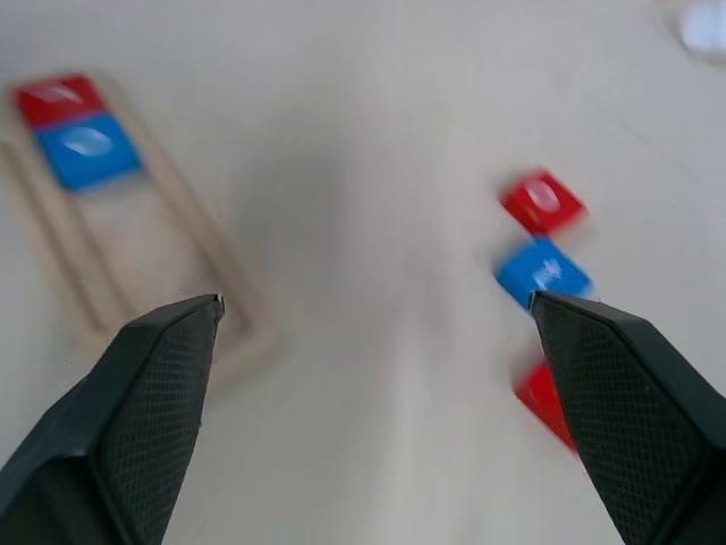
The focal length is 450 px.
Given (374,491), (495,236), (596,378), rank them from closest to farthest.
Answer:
(596,378), (374,491), (495,236)

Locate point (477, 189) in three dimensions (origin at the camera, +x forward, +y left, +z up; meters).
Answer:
(0.233, -0.063, 0.043)

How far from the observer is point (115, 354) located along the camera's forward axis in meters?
0.07

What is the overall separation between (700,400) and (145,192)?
0.678 feet

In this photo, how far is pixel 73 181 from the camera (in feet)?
0.64

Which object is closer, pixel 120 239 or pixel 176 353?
pixel 176 353

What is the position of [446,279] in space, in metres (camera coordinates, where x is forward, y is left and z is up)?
(0.199, -0.040, -0.003)

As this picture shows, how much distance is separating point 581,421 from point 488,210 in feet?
0.52

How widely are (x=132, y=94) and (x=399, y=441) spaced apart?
0.711 feet

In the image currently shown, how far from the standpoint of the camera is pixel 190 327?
8.5 centimetres

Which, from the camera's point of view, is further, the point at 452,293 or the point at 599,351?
the point at 452,293

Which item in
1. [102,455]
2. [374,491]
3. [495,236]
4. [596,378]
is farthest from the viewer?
[495,236]

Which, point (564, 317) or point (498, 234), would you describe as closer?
point (564, 317)

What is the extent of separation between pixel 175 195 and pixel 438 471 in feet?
0.52

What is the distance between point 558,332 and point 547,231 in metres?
0.14

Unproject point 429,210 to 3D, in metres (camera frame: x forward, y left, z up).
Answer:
(0.221, -0.036, 0.030)

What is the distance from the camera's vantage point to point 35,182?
19.8cm

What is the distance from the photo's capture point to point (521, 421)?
166 millimetres

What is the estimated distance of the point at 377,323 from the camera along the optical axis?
0.18 metres

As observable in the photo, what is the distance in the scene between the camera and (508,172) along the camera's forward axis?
0.24m

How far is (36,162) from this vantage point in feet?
0.66

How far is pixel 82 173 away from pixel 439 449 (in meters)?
0.19

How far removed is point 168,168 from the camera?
20.9 centimetres
